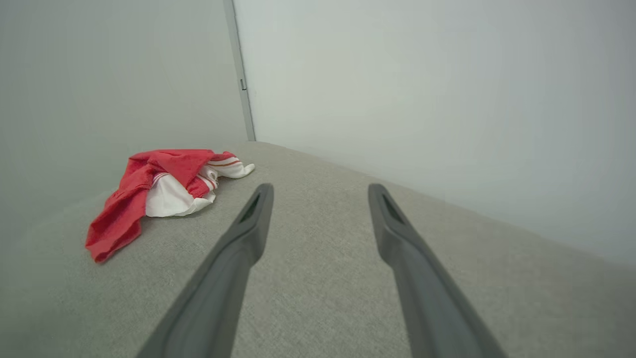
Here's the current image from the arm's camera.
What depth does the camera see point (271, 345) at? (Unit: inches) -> 7.9 inches.
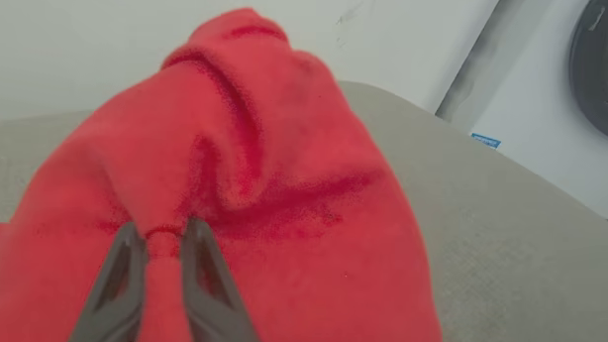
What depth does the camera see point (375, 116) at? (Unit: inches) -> 22.8 inches.
